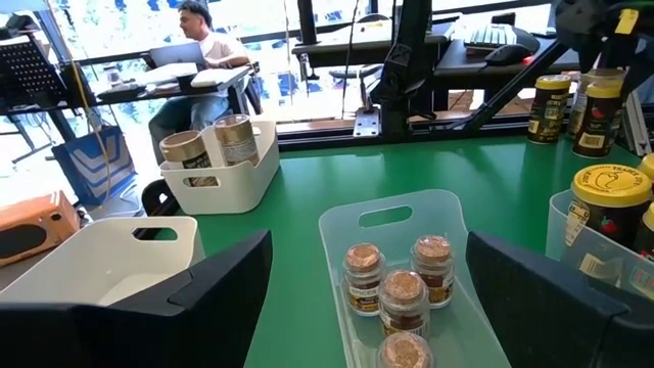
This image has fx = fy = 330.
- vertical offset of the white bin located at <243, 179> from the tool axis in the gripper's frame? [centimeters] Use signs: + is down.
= +9.4
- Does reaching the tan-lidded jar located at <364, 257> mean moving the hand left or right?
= right
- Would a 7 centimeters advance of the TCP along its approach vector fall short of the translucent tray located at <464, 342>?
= Yes.
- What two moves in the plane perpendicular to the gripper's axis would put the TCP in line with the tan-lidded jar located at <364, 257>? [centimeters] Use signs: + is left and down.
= -1.9, +10.0
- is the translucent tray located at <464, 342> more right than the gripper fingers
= Yes.
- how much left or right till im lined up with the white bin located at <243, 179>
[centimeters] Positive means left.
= +13.4
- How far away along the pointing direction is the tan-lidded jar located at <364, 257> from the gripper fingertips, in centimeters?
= 15.4
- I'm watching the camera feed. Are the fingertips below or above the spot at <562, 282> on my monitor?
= Above.
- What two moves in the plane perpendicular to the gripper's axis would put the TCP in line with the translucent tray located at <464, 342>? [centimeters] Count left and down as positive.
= -10.4, +16.6
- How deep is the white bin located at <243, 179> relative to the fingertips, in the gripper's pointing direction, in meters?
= 0.348
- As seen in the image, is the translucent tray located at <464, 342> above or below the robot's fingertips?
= Below.
